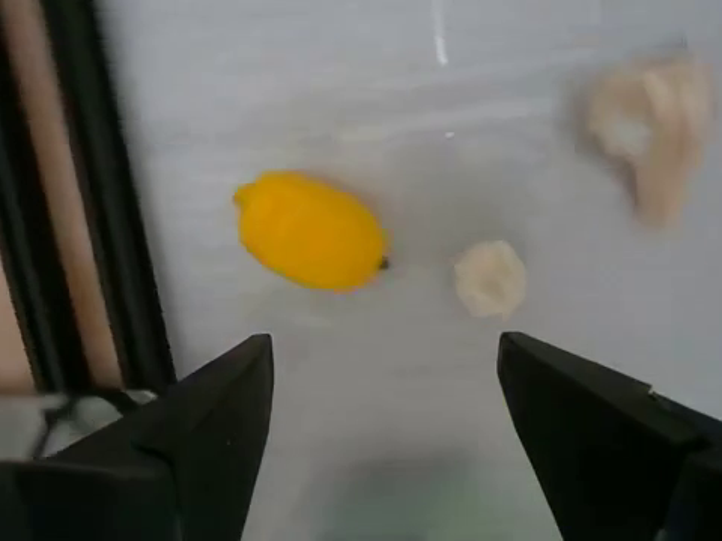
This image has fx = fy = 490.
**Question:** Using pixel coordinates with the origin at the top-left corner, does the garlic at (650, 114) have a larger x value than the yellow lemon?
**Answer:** yes

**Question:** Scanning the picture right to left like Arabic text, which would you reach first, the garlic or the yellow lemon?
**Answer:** the garlic

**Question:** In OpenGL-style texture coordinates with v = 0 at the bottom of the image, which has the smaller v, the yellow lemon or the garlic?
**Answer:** the yellow lemon

